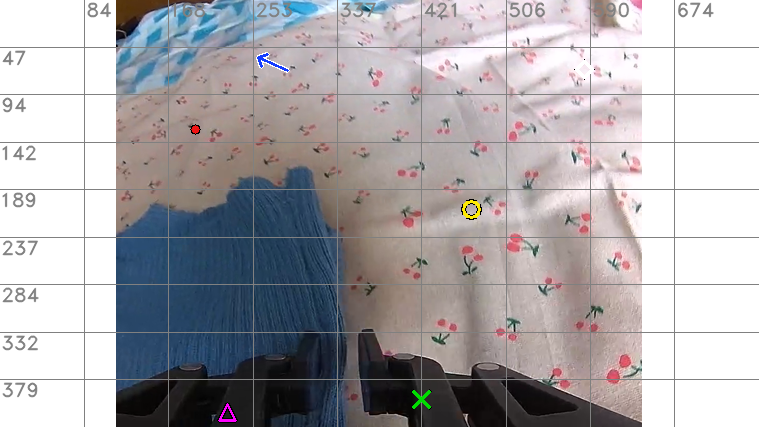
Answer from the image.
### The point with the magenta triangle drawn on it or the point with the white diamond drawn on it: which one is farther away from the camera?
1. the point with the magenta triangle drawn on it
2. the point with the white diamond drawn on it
2

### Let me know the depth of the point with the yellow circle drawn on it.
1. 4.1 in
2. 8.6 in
2

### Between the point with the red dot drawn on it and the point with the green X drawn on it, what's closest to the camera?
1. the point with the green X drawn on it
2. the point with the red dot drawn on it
1

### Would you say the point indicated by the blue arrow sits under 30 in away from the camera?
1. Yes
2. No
1

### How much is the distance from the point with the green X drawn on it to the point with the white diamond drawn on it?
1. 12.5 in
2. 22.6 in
1

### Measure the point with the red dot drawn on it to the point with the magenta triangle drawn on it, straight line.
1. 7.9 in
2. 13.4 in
2

